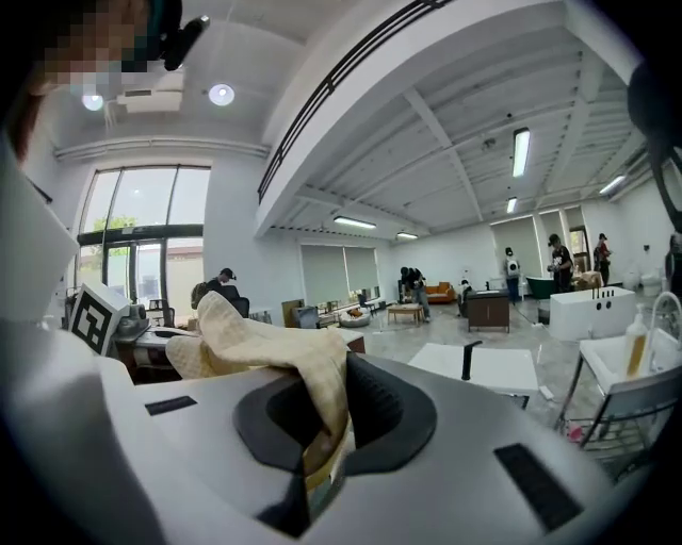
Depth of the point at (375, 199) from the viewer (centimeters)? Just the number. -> 311.7
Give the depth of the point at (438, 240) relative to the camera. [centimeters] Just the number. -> 513.6
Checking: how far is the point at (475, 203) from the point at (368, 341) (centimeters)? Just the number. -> 402.9
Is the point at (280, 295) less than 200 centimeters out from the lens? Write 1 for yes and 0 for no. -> 0
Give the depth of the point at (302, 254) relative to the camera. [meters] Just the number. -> 4.494
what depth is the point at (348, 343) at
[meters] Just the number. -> 1.477
